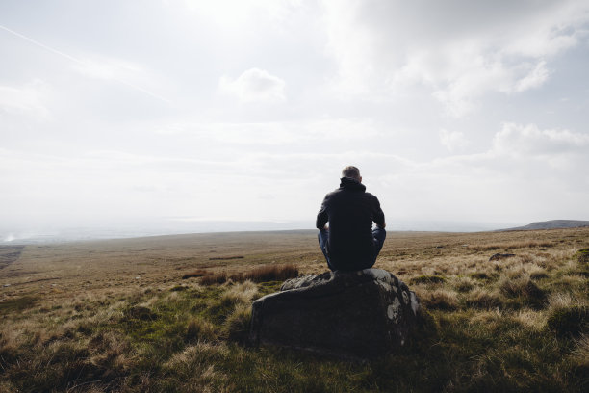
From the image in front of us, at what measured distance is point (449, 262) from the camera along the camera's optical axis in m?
14.5

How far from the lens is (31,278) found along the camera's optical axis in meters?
40.7

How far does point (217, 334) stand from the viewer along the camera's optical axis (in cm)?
597

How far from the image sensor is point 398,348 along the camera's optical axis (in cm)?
463

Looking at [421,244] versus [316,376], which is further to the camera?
[421,244]

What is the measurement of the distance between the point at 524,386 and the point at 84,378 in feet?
21.3

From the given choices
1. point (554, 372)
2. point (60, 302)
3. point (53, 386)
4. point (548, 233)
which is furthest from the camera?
point (548, 233)

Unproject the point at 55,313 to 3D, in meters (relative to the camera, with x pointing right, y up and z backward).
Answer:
(-9.59, -4.69, -10.43)

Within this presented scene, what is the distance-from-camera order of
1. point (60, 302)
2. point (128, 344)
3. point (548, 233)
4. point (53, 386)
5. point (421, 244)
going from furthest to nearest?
point (421, 244) → point (548, 233) → point (60, 302) → point (128, 344) → point (53, 386)

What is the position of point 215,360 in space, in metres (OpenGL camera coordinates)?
(-1.45, -2.99, -4.73)

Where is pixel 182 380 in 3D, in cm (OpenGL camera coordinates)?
(-177, -291, -411)

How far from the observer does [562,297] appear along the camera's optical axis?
5371 millimetres

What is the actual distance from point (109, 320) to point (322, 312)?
662 centimetres

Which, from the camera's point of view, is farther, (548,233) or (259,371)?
(548,233)

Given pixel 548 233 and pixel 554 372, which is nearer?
pixel 554 372

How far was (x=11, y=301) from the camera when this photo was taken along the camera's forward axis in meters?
17.8

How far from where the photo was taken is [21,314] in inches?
460

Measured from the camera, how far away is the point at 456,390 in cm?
337

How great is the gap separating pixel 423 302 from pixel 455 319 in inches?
45.3

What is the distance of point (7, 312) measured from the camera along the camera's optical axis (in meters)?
13.5

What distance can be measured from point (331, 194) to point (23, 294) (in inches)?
1287

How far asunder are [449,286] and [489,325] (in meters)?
3.16

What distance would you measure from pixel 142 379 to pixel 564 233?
41.1 m
